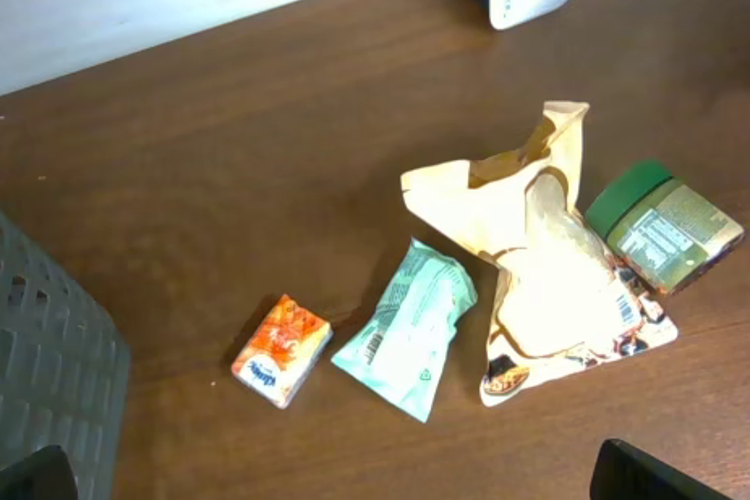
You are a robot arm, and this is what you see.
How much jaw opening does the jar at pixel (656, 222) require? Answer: 86 millimetres.
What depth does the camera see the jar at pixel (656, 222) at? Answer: 361 millimetres.
